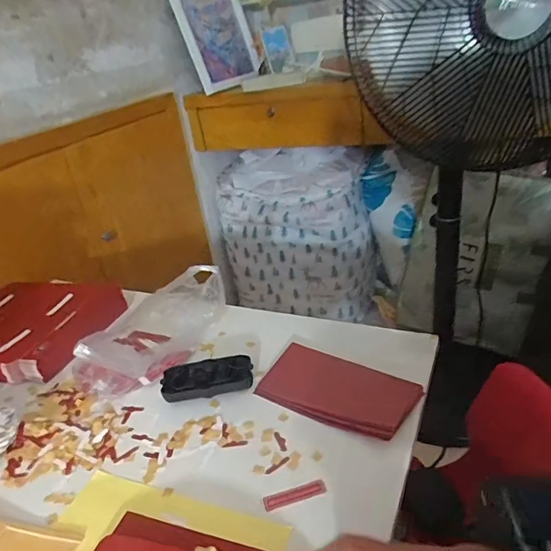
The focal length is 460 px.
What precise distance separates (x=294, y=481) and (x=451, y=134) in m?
0.615

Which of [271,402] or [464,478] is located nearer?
[271,402]

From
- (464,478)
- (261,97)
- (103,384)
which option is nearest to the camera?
(103,384)

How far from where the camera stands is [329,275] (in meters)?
1.501

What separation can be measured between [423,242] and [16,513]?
106.3 centimetres

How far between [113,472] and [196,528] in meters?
0.122

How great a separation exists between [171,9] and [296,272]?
83.5 centimetres

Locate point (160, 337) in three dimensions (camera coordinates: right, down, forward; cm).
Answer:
(-17.5, 9.4, 70.0)

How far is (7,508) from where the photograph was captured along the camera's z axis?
1.506ft

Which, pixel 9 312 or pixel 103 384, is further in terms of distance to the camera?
pixel 9 312

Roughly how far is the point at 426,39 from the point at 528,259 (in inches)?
26.55

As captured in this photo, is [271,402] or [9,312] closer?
[271,402]

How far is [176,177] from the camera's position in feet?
4.879

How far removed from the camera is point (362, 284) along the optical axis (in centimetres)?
153.5

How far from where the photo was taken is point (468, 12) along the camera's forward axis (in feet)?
2.260

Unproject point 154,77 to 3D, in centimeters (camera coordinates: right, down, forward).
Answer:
(-33.6, -54.9, 127.6)

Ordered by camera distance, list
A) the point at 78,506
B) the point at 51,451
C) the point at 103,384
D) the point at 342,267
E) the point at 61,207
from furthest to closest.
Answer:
1. the point at 342,267
2. the point at 61,207
3. the point at 103,384
4. the point at 51,451
5. the point at 78,506

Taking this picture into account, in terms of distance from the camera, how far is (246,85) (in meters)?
1.312

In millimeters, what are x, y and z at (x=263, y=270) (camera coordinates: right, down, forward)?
(-40, -18, 1560)

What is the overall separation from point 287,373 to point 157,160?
103.1 centimetres

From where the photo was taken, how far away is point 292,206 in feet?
4.646

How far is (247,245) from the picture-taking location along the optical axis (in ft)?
5.095

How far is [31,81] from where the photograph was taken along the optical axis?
0.930 metres
